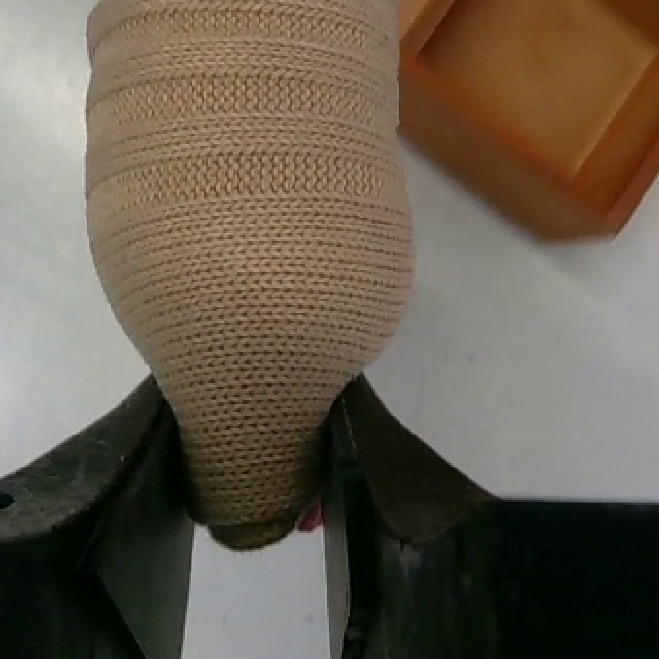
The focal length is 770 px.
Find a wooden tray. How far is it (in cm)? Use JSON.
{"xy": [566, 37], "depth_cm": 27.8}
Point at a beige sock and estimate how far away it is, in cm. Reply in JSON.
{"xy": [249, 224], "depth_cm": 9.6}
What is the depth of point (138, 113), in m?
0.097
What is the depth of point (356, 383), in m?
0.115
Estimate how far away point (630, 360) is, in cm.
28.6
